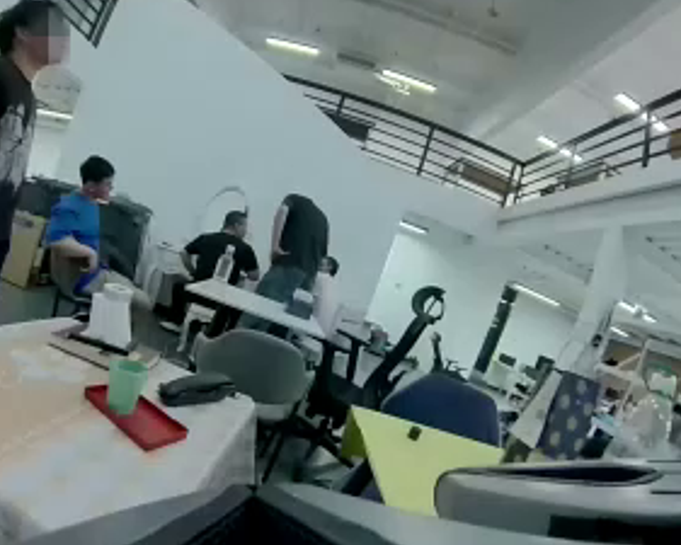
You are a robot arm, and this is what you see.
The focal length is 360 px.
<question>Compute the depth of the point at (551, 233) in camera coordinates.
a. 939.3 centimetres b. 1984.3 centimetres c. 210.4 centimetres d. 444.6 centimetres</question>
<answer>d. 444.6 centimetres</answer>
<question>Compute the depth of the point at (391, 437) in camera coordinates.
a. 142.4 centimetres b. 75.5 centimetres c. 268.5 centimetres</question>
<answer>b. 75.5 centimetres</answer>
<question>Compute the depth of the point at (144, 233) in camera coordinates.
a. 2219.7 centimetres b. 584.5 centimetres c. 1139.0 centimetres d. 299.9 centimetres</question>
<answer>d. 299.9 centimetres</answer>
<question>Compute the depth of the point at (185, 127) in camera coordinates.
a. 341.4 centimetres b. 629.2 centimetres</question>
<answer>a. 341.4 centimetres</answer>
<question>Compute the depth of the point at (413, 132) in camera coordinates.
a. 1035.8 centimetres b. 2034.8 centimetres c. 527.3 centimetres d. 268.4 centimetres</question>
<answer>c. 527.3 centimetres</answer>
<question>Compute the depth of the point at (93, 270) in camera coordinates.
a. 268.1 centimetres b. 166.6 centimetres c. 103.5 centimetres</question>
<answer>b. 166.6 centimetres</answer>
